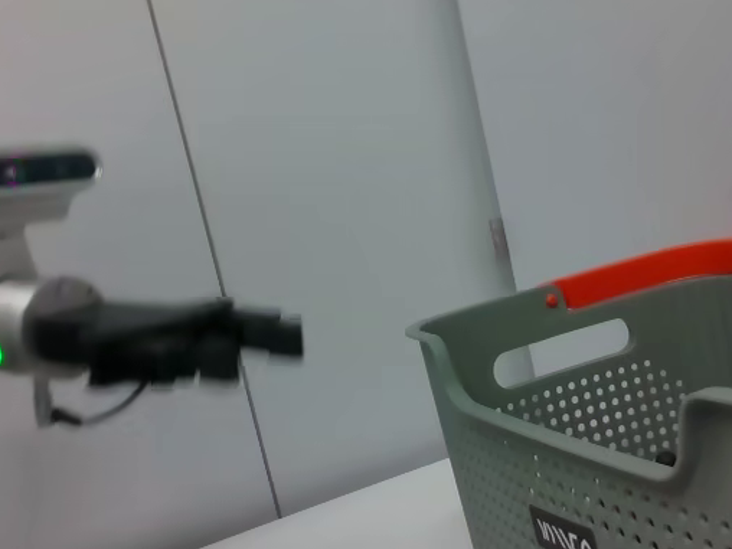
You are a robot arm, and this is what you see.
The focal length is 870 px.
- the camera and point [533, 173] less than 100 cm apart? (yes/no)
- yes
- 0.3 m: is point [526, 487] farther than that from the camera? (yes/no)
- yes
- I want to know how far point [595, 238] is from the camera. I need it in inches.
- about 31.2 in
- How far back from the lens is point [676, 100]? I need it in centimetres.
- about 67.3 cm
